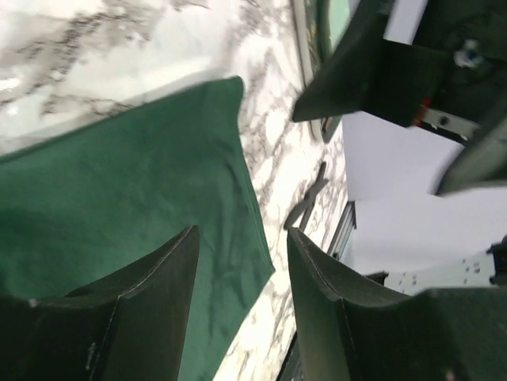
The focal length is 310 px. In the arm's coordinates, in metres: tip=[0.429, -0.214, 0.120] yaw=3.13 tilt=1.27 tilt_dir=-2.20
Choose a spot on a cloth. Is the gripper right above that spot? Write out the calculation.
Cloth: at (93, 198)
Spot straight below the gripper: (111, 226)
Error right in the picture ≈ -0.012 m
Error up in the picture ≈ 0.018 m
Picture right, in the arm's axes = (cos(yaw), sin(yaw)) = (cos(3.13), sin(3.13)) = (-1.000, 0.012)
Picture up, in the arm's axes = (-sin(yaw), cos(yaw)) = (-0.012, -1.000)
Move = error right × picture right + error up × picture up = -0.012 × (-1.000, 0.012) + 0.018 × (-0.012, -1.000) = (0.012, -0.018) m
New position = tip + move = (0.429, -0.214) + (0.012, -0.018) = (0.441, -0.232) m
Distance to move = √(0.012² + (-0.018)²) = 0.022 m
Lined up (within 0.02 m)? 0.022 ≥ 0.02, so no
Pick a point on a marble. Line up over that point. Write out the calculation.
Marble: at (81, 61)
Spot straight below the gripper: (111, 226)
Error right in the picture ≈ -0.023 m
Error up in the picture ≈ 0.095 m
Picture right, in the arm's axes = (cos(yaw), sin(yaw)) = (cos(3.13), sin(3.13)) = (-1.000, 0.012)
Picture up, in the arm's axes = (-sin(yaw), cos(yaw)) = (-0.012, -1.000)
Move = error right × picture right + error up × picture up = -0.023 × (-1.000, 0.012) + 0.095 × (-0.012, -1.000) = (0.022, -0.095) m
New position = tip + move = (0.429, -0.214) + (0.022, -0.095) = (0.451, -0.309) m
Distance to move = √(0.022² + (-0.095)²) = 0.098 m
Lined up already (within 0.02 m)? 0.098 ≥ 0.02, so no
